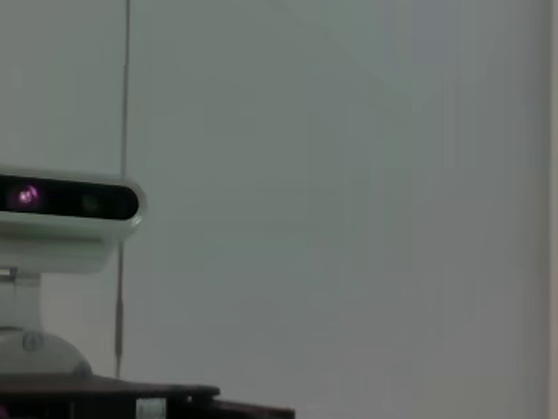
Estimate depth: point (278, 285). Maybe 75.6 cm.
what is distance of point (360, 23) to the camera The depth is 76.0 cm.
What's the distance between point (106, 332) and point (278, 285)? 13.4 cm
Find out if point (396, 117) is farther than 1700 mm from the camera Nope
